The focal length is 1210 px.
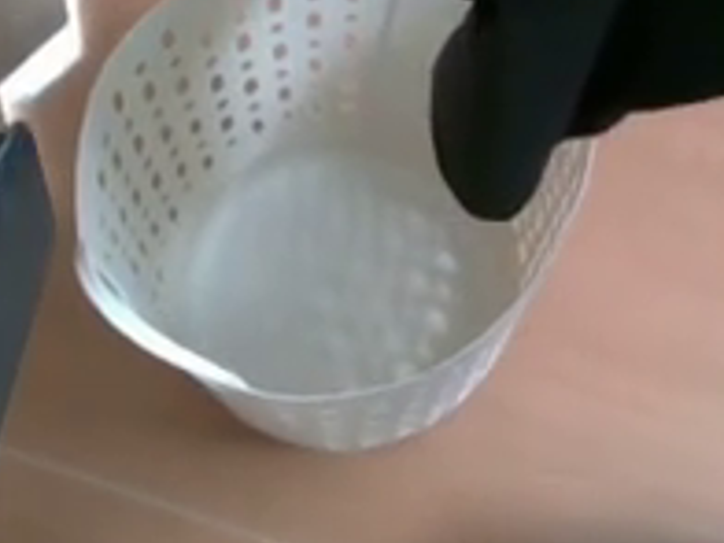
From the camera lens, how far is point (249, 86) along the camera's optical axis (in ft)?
3.734

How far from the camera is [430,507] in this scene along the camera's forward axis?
1172 millimetres

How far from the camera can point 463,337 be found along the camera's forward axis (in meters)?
1.207

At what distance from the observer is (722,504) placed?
1.180m

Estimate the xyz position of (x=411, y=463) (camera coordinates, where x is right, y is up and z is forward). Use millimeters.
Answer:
(52, -185, 1189)

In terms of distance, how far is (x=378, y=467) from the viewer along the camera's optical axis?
3.893 ft

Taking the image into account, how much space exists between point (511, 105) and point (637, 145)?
74.1 cm

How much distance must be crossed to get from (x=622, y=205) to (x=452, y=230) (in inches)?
8.07

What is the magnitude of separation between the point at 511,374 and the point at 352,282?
186 mm

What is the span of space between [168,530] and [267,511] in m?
0.094

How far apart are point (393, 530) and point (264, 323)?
0.788 ft

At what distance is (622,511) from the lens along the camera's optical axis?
1174 millimetres

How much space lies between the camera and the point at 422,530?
3.817 ft

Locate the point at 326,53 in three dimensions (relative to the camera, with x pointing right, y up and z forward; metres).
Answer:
(-0.030, 0.208, 1.142)

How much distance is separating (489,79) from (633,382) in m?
0.667

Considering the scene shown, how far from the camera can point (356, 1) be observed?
1086 mm

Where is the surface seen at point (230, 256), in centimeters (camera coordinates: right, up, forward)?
(-12.9, 1.7, 123.6)

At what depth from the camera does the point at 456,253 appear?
1.240 metres
